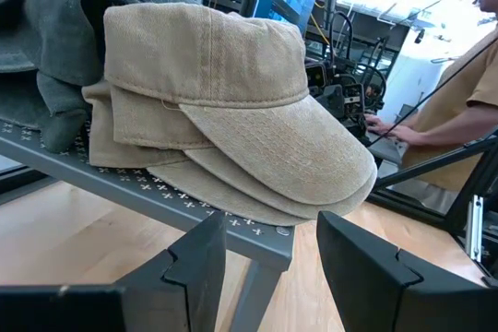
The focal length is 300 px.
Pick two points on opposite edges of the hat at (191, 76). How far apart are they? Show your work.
Actual size: about 17.9 cm
Endpoints: (107, 47), (348, 132)
Apparent size = sqrt((348 - 107)^2 + (132 - 47)^2) = 256 px
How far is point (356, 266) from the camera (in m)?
0.076
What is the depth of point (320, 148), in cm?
21.2
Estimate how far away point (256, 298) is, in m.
0.203
